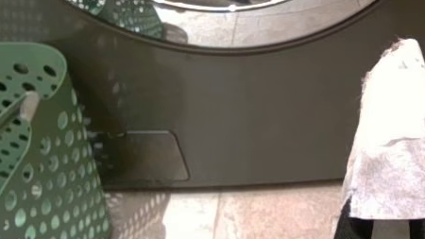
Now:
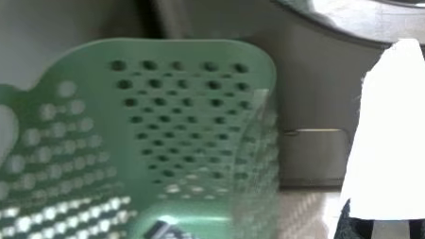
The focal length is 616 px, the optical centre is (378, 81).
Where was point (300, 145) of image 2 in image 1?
[133, 148]
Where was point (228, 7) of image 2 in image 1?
[27, 10]
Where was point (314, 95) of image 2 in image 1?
[134, 98]
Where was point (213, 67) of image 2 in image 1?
[24, 69]
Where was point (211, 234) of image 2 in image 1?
hidden
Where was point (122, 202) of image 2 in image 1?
out of view
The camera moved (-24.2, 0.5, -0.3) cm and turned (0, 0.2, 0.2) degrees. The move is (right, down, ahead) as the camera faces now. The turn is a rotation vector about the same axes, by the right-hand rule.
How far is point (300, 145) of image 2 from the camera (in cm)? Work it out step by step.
Same point in image 1: (133, 148)
Lens distortion: small
With the camera's turn undone = (133, 148) rotated by (0, -0.2, -0.2) degrees = (131, 149)
Disparity in x = 131 - 300 = -169 px
Pixels from centre = 131 - 378 = -247 px
Depth = (focal length · move right - pixels from centre · move ahead) / disparity = (616 · (-24.2) - (-247) · (-0.3)) / (-169) = (-14907.2 - 74.1) / (-169) = -14981.3 / (-169) = 88.6 cm
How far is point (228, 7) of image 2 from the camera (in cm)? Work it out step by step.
Same point in image 1: (27, 10)
Lens distortion: small
With the camera's turn undone = (27, 10) rotated by (0, -0.2, -0.2) degrees = (24, 11)
Disparity in x = 24 - 228 = -204 px
Pixels from centre = 24 - 378 = -354 px
Depth = (focal length · move right - pixels from centre · move ahead) / disparity = (616 · (-24.2) - (-354) · (-0.3)) / (-204) = (-14907.2 - 106.2) / (-204) = -15013.4 / (-204) = 73.6 cm
